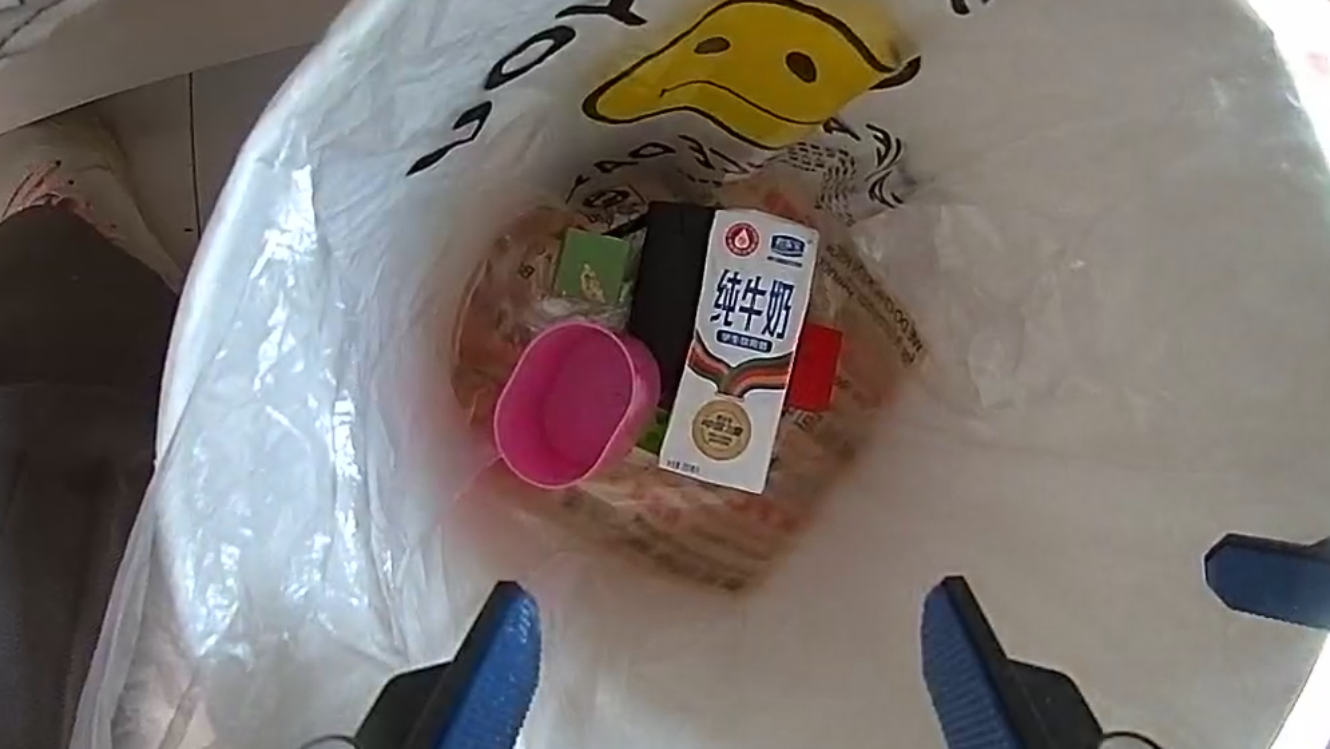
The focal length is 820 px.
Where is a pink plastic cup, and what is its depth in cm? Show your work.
Pixel: (576, 405)
Edge pixels: (530, 484), (615, 332)
Apparent span = sqrt((615 - 530)^2 + (484 - 332)^2) = 174 px
Real span ≈ 6.8 cm
Depth = focal length * real span / apparent span = 820 * 6.8 / 174 = 32.0 cm
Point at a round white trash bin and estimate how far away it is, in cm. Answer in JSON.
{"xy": [1064, 526], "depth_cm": 25.4}
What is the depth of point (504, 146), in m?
0.213
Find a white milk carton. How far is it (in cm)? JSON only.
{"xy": [737, 352], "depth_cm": 36.1}
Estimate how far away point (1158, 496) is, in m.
0.217
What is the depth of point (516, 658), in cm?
10.8
